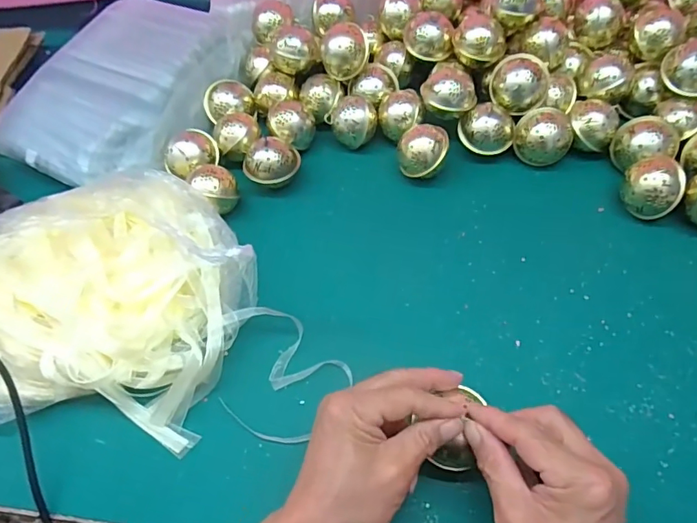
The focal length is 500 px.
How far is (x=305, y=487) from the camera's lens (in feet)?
1.054

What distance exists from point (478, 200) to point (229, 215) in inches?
10.98

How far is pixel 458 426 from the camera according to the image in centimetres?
35.0

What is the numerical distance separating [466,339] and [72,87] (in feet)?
1.879

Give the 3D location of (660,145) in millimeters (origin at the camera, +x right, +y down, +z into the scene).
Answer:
(339, -126, 542)

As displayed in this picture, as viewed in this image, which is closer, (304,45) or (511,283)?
(511,283)

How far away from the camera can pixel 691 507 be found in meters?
0.369

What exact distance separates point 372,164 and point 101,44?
0.404 m

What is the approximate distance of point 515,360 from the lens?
0.444 m

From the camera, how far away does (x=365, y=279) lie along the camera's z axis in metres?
0.507

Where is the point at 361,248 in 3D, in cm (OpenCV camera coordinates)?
(1.4, -1.4, 53.1)

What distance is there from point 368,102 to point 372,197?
0.124 m

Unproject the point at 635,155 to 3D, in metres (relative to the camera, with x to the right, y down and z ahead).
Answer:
(0.319, -0.118, 0.553)

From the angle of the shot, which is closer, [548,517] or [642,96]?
[548,517]

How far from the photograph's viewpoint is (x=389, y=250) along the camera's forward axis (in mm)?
527

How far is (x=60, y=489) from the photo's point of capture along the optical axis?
0.408 m

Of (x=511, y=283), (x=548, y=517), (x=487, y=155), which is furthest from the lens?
(x=487, y=155)

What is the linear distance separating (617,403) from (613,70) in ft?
1.309

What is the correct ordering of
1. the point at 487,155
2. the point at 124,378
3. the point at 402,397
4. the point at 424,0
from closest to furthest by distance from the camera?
the point at 402,397
the point at 124,378
the point at 487,155
the point at 424,0

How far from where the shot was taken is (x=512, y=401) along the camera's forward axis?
420mm

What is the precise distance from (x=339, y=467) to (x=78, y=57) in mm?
633

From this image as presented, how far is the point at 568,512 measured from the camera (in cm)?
28.5
